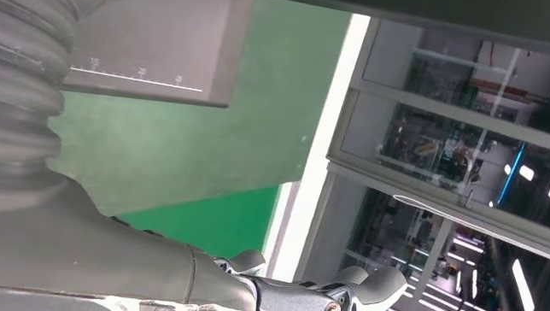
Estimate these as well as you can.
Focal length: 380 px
Q: At what distance from the camera does the surface at 121,114 appear?
A: 45.1cm.
Q: At what distance from the camera does the surface at 164,199 appear?
A: 55.5cm.
Q: At what distance from the camera does the surface at 476,8 appear?
A: 35.7cm.
Q: At what distance from the camera does the surface at 381,4 appear?
A: 40.6cm.
Q: At what distance from the camera does the surface at 479,90 appear?
A: 283.5cm.
Q: At what distance from the camera does the surface at 465,50 appear?
A: 290.5cm.
Q: Please report the distance between the lens and the surface at 117,193.
A: 47.9cm.
